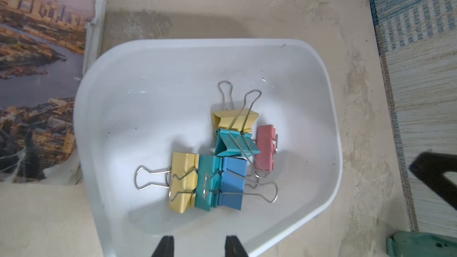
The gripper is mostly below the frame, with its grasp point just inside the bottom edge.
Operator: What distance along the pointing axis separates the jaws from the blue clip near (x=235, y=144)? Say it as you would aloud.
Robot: eleven centimetres
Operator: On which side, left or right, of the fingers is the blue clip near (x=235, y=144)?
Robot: right
